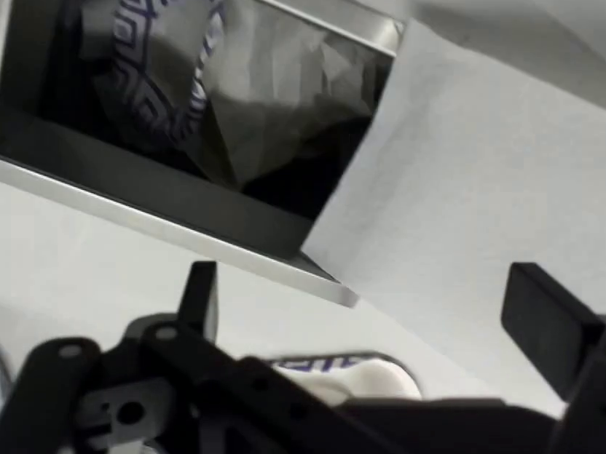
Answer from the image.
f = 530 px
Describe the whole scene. A dark rectangular container with a shiny metal rim sits on a white surface, with crumpled pale material bearing a blue geometric pattern inside it. A white sheet lies on the right and overlaps the container's edge. Black gripper parts fill the bottom of the view, partly hiding a pale object with a blue-patterned edge.
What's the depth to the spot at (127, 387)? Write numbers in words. Eleven centimetres.
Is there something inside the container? Yes, there is crumpled, pale material inside it.
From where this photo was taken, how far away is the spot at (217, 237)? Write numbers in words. Thirty-five centimetres.
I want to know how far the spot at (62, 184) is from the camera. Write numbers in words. Thirty-three centimetres.
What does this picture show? A black gripper is held above a white surface with a metal-rimmed dark container and a sheet of white paper or cloth on it.
